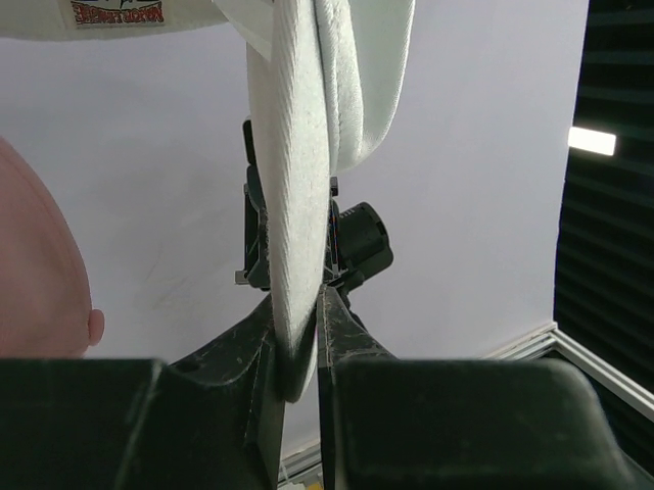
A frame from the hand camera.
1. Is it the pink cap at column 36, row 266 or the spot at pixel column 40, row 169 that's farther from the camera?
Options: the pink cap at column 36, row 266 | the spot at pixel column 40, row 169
the spot at pixel column 40, row 169
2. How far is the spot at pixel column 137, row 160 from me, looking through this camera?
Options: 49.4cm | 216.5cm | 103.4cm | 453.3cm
49.4cm
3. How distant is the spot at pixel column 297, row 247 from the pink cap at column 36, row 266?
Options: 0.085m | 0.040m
0.085m
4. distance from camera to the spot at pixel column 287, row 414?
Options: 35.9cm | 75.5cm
75.5cm
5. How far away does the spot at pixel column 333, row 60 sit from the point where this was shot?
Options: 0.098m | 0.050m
0.098m
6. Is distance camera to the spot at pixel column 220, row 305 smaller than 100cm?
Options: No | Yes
Yes
